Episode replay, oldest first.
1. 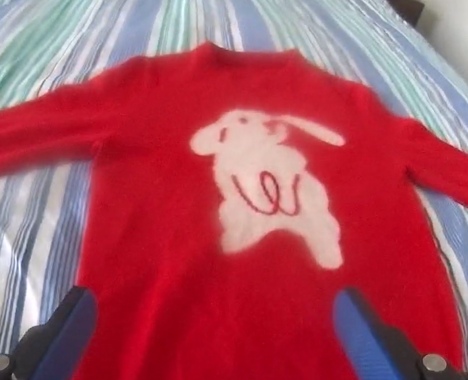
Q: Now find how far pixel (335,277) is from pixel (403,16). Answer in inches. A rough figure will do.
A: about 69 inches
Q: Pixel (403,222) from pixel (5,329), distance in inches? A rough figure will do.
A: about 15 inches
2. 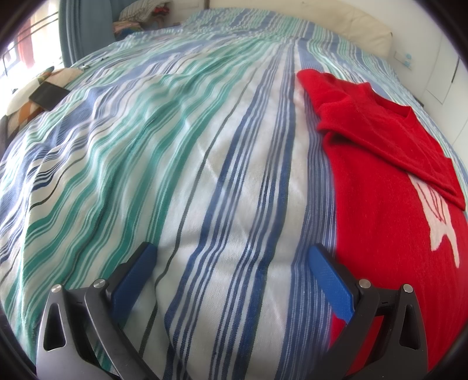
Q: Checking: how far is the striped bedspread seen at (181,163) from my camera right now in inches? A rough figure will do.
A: about 5 inches
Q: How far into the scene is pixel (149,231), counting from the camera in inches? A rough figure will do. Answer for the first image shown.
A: about 11 inches
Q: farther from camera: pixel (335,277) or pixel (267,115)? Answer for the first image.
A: pixel (267,115)
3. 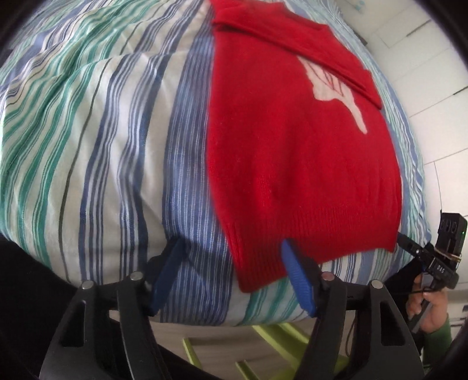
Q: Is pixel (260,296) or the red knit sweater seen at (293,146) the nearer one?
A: pixel (260,296)
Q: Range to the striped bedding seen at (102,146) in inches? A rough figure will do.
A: about 4 inches
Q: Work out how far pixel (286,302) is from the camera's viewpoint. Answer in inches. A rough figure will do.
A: about 5 inches
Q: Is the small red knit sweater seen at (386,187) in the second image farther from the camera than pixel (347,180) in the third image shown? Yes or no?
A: no
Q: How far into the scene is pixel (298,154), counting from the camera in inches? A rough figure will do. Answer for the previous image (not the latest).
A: about 5 inches
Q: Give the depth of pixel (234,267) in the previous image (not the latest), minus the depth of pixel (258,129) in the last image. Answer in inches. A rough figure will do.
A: -2 inches
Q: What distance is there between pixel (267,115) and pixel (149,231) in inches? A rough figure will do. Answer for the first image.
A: about 9 inches
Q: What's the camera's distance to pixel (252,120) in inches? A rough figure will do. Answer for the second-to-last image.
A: about 6 inches
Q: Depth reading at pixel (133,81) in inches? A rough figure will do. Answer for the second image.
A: about 7 inches
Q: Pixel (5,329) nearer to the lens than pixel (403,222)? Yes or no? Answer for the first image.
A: yes
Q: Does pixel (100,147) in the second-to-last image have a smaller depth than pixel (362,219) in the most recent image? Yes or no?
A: yes
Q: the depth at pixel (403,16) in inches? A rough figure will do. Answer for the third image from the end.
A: about 59 inches
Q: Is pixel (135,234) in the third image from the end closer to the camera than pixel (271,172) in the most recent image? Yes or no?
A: no
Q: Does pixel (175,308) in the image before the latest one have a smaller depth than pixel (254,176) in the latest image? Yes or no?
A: yes
